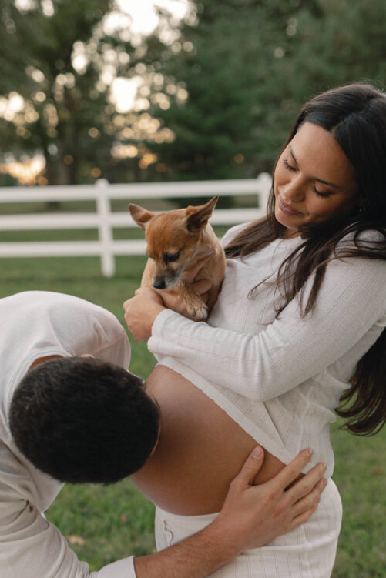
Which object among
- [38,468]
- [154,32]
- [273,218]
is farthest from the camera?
[154,32]

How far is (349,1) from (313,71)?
2.59 metres

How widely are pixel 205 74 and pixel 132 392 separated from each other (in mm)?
22508

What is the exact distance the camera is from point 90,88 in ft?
97.5

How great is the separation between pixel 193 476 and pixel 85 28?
28.3 meters

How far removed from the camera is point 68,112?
1177 inches

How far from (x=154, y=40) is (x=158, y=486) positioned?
1167 inches

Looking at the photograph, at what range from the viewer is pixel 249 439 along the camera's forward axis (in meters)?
1.76

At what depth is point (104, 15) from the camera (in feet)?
86.9

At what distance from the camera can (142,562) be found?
174cm

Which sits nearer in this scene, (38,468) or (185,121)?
(38,468)

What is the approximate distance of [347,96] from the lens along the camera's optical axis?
1.74 metres

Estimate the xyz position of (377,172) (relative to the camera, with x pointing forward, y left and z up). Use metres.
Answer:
(1.70, -0.50, 0.32)

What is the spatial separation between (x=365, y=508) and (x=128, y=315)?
2762 millimetres

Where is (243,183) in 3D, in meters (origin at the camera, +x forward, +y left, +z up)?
(11.08, -0.89, 1.86)

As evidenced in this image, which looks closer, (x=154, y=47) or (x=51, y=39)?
(x=51, y=39)

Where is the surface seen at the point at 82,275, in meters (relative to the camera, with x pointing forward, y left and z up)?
(10.98, 1.94, 0.23)

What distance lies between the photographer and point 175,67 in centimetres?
2397

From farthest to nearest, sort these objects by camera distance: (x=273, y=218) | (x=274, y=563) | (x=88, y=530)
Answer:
(x=88, y=530)
(x=273, y=218)
(x=274, y=563)

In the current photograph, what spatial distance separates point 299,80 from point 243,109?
7.08ft

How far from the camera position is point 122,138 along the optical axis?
33.6m

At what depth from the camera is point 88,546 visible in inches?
141

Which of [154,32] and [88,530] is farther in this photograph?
[154,32]
